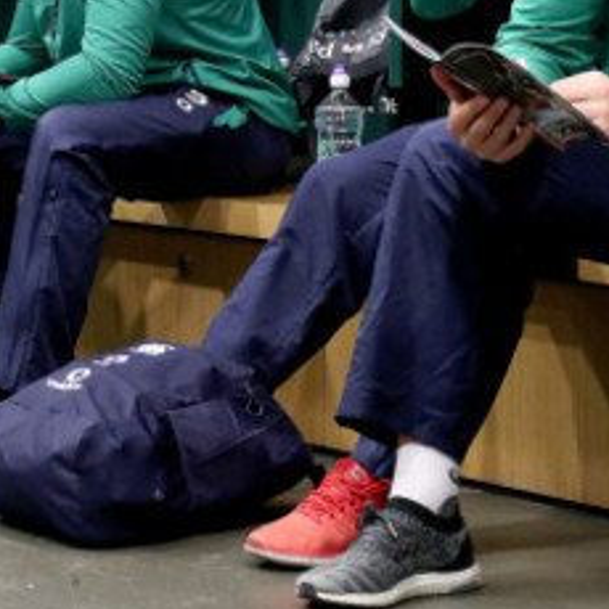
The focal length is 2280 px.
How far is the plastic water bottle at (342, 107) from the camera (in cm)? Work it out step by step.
Edges: (336, 64), (336, 155)
Actual span ≈ 15.7 cm
Apparent span = 155 − 64 = 91 px
Depth = focal length × actual span ÷ apparent span = 2280 × 15.7 ÷ 91 = 393.4 cm
